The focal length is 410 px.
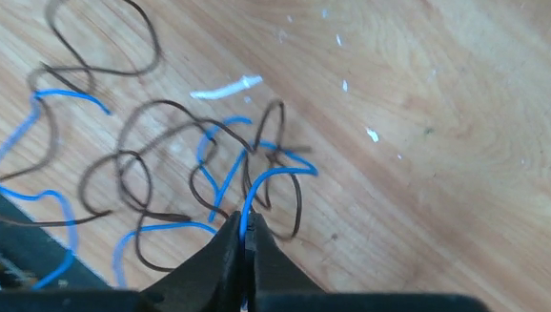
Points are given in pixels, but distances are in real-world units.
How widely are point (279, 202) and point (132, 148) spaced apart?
2.95 inches

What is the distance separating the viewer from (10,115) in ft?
0.642

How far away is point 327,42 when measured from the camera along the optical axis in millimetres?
192

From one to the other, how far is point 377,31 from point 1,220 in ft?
0.688

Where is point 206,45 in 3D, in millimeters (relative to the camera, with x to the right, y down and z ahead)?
(-33, -52, 193)

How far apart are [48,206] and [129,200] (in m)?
0.041

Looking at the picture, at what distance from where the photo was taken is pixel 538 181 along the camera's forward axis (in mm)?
192

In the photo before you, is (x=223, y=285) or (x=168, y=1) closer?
(x=223, y=285)

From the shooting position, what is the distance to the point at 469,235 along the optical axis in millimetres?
193

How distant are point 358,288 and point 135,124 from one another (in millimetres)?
132

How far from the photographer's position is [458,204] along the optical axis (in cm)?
19.3

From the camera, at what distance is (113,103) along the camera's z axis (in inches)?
7.66

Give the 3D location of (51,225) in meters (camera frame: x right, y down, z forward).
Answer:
(-0.110, 0.034, 0.196)

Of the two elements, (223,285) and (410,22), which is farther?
(410,22)

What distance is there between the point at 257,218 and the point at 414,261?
9.6cm

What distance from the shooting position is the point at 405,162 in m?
0.193

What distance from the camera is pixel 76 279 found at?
0.202m

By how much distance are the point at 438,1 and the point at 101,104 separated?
165 mm

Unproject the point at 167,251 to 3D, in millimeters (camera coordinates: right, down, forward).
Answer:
(-52, 46, 196)

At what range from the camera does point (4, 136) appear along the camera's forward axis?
0.643 ft
